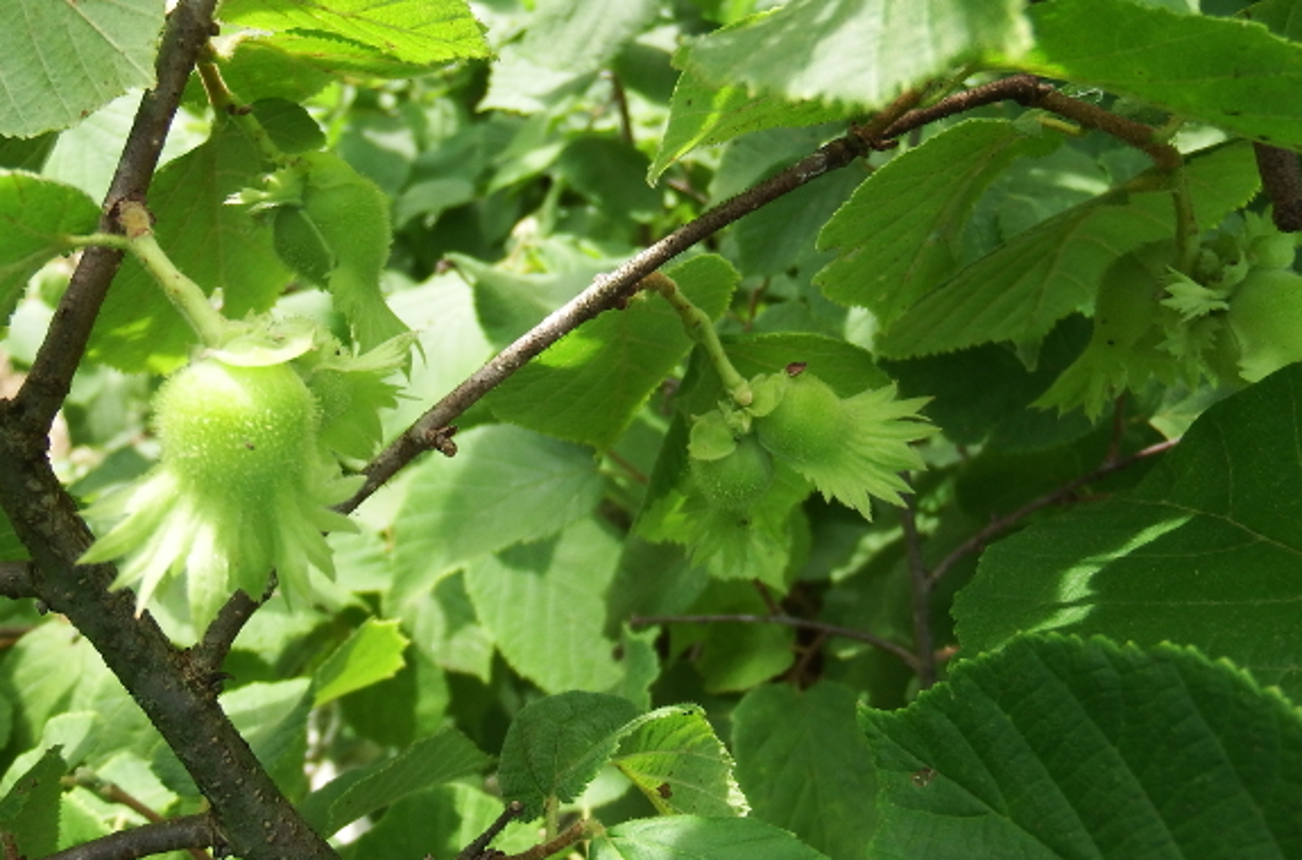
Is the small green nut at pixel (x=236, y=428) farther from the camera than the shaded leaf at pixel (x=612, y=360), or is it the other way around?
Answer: shaded leaf
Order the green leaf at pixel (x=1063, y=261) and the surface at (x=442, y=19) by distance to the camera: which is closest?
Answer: surface at (x=442, y=19)
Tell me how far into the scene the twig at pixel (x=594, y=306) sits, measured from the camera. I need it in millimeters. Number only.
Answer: 224
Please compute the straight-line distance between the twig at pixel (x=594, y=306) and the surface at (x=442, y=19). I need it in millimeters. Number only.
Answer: 43
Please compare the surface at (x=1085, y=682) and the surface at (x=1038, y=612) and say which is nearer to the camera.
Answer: surface at (x=1085, y=682)
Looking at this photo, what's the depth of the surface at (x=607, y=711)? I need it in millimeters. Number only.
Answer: 234
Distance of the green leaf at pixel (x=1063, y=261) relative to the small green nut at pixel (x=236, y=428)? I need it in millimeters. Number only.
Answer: 134
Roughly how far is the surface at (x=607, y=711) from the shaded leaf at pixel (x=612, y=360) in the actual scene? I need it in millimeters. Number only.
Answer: 56
